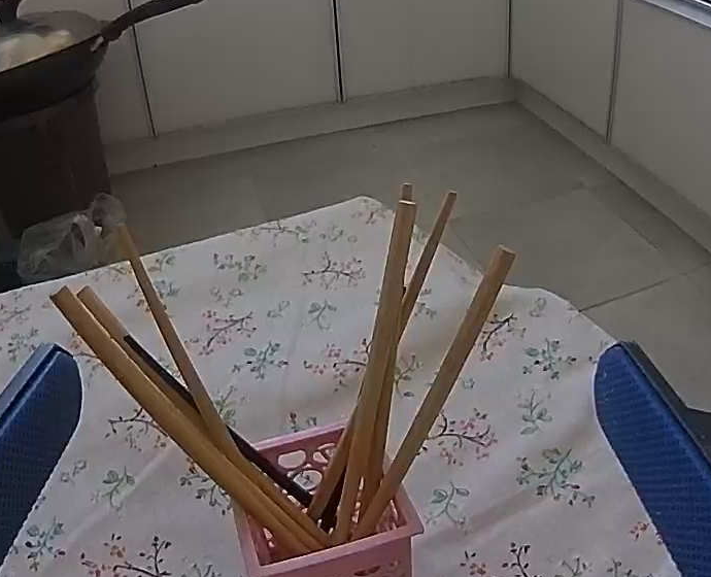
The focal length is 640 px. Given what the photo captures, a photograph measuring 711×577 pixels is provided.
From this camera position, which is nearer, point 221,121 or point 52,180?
point 52,180

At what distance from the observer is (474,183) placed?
1195mm

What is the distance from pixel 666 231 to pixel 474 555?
863 millimetres

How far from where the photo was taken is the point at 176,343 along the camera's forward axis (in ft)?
0.91

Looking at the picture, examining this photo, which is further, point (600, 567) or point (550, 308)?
point (550, 308)

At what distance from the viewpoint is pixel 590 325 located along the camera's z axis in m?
0.51

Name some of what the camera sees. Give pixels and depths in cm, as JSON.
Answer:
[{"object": "small pink basket", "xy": [337, 564], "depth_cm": 26.6}, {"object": "wok", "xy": [33, 54], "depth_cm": 80.6}]

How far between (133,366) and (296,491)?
0.403 ft

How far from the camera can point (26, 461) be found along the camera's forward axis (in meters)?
0.09

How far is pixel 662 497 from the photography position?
0.290 feet

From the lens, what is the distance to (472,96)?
1415mm

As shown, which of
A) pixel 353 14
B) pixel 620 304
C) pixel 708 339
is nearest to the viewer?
pixel 708 339

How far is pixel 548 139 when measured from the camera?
131.4 cm

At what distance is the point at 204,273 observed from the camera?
56.8cm

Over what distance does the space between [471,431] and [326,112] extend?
1.04 meters

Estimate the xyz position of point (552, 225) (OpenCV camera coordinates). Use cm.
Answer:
(34.4, -10.3, 107.1)

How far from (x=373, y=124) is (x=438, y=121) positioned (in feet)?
0.51

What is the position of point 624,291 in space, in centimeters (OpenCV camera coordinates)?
(41.4, 1.5, 92.1)
